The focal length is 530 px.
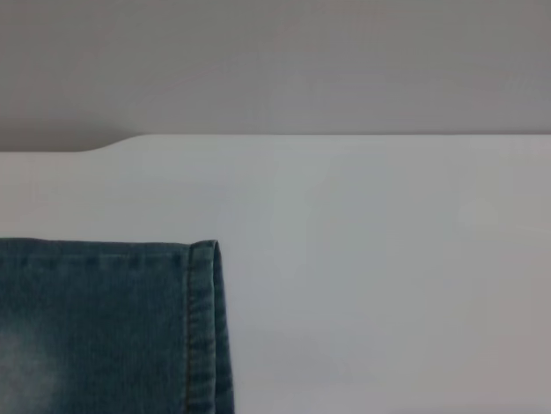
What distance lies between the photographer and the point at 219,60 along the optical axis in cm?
41.1

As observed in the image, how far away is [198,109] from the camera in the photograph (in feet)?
1.47

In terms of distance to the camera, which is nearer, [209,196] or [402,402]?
[402,402]

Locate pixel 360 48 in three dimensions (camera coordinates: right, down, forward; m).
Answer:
(0.064, -0.119, 0.404)

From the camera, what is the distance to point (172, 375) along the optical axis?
1.010 ft

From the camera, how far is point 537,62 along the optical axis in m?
0.41

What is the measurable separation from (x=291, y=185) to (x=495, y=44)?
0.19 m

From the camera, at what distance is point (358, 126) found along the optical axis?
46.6 centimetres

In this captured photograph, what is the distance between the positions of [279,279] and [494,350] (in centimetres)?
14.0

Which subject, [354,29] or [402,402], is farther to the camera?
[354,29]

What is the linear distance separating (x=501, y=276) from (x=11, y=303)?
321 mm

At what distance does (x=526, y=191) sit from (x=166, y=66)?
0.981 ft

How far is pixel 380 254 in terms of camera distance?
376mm

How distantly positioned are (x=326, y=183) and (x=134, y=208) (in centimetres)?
15.1

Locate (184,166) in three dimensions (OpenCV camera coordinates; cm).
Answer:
(-7.5, -3.3, 43.8)

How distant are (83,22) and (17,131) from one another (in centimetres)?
13.0

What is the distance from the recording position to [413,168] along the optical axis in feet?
1.45

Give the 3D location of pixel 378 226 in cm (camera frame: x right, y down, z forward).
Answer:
(7.6, 1.5, 39.5)

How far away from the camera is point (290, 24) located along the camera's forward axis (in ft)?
1.27

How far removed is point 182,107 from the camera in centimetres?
44.6

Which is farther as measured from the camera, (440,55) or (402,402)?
(440,55)
